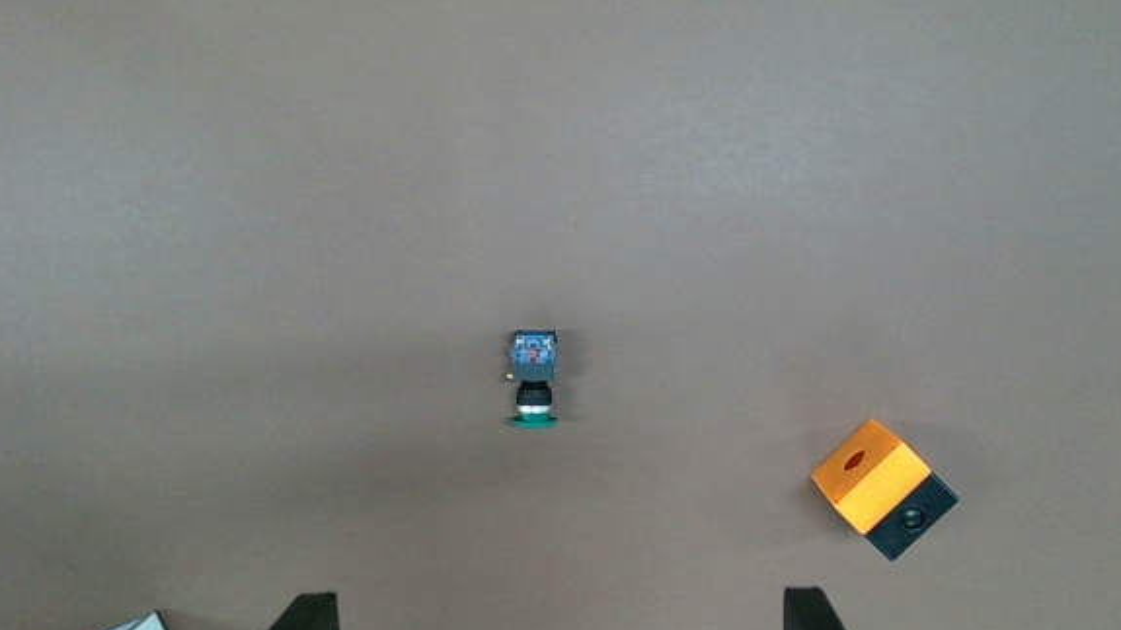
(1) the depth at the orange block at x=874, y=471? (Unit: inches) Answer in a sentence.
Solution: The camera is separated from the orange block at x=874, y=471 by 22.4 inches.
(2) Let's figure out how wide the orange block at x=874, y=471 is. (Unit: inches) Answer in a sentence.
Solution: The orange block at x=874, y=471 measures 2.8 inches across.
